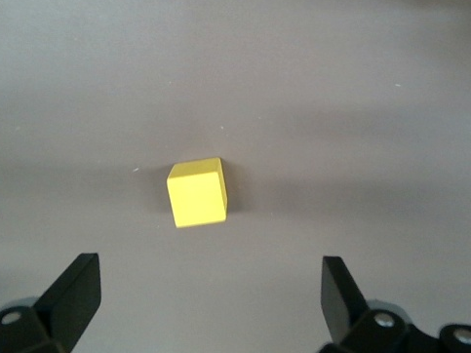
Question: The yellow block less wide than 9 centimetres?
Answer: Yep

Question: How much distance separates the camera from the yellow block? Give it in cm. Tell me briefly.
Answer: Measured from the camera, the yellow block is 35.7 centimetres away.

